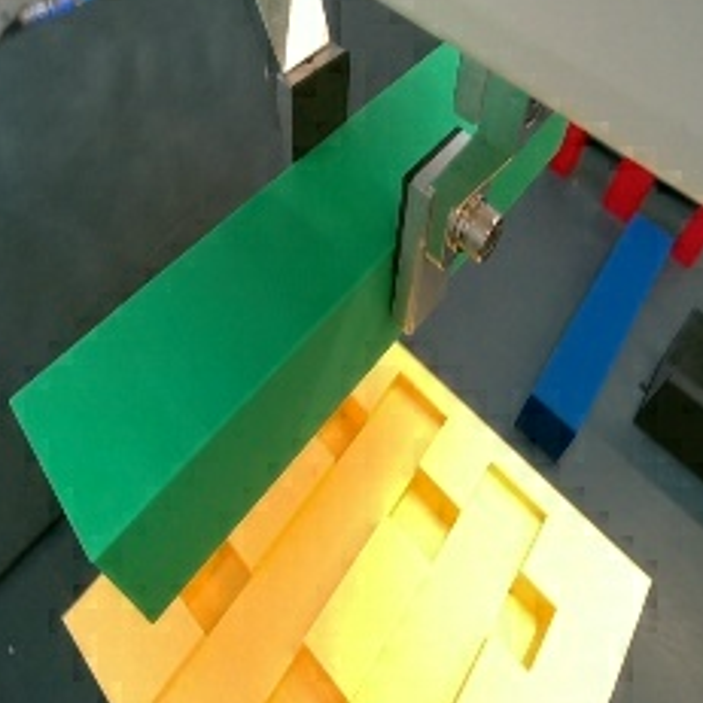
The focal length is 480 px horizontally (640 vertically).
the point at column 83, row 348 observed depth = 10.2 cm
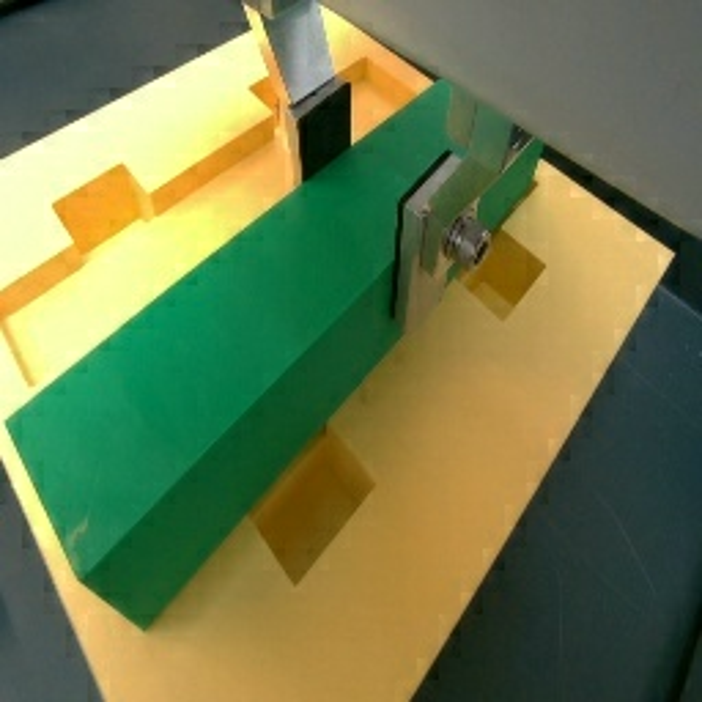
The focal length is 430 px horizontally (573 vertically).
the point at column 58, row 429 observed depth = 9.3 cm
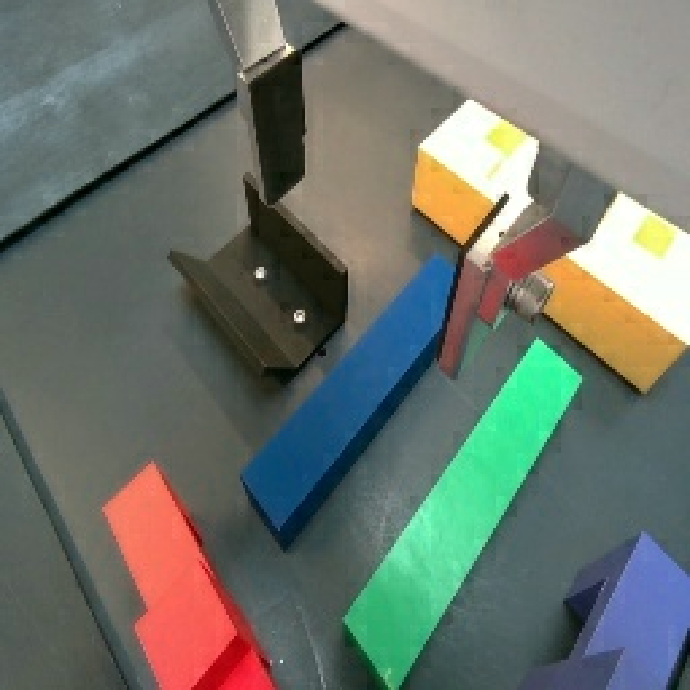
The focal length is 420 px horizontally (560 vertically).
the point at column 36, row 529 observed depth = 26.4 cm
